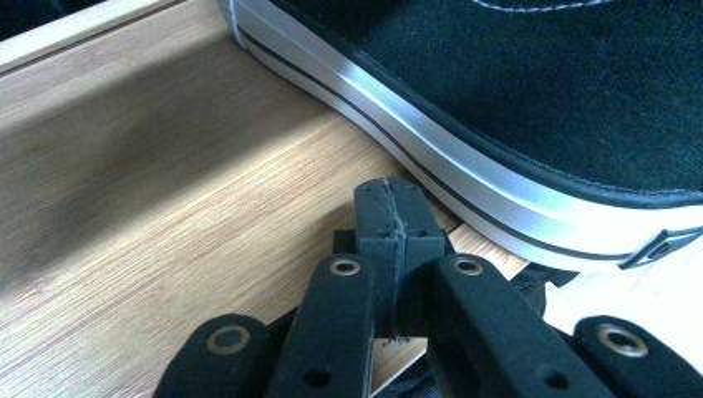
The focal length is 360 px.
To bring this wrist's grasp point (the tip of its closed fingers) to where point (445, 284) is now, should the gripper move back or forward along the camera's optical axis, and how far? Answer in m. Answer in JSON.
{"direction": "back", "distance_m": 0.045}

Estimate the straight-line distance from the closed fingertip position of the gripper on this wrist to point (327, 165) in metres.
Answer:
0.031

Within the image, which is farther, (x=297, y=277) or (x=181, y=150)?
(x=181, y=150)

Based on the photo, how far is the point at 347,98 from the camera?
13.3 centimetres

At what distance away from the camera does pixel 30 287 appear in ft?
0.368

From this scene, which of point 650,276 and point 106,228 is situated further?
point 650,276

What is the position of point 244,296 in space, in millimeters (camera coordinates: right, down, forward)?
(-32, 28, 106)

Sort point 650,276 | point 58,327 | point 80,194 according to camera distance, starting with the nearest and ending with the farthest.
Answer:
point 58,327, point 80,194, point 650,276

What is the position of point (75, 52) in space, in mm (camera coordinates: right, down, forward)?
(-136, -72, 175)

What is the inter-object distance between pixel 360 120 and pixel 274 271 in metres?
0.063

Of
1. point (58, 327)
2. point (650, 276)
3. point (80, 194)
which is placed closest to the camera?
point (58, 327)

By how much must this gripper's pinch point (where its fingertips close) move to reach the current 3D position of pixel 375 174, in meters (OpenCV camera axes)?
(-0.001, -0.016, 0.013)

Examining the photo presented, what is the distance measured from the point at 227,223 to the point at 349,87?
63 millimetres

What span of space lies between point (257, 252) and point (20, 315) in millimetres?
73

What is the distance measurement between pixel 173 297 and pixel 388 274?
6.9 cm

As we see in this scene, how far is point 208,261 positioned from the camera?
112 millimetres

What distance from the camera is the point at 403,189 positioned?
0.322 feet

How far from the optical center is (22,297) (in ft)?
0.363

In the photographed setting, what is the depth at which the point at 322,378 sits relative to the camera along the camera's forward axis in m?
0.049

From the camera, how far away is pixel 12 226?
0.125m

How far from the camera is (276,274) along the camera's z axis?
0.108 metres

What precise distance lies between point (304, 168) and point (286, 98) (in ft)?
0.125

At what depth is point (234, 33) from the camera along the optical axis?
0.547ft

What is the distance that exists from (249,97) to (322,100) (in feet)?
0.106

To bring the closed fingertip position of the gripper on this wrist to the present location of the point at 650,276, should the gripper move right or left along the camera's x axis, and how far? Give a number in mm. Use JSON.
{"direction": "right", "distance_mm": 225}

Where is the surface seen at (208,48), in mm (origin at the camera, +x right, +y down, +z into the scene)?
(-68, -71, 170)
